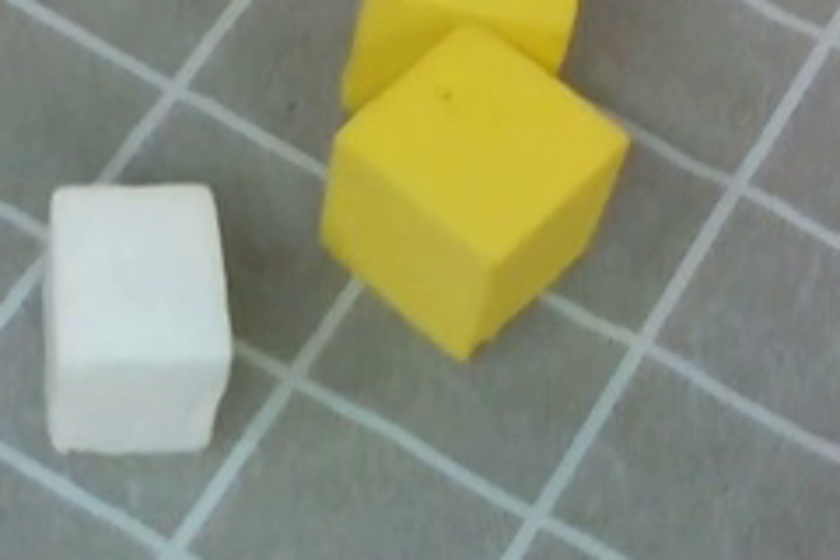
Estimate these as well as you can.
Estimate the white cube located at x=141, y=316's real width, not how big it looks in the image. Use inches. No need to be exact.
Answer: 1 in wide.
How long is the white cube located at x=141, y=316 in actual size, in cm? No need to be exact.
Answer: Maybe 5 cm.
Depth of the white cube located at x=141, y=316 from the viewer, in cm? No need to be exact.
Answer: Approximately 34 cm.
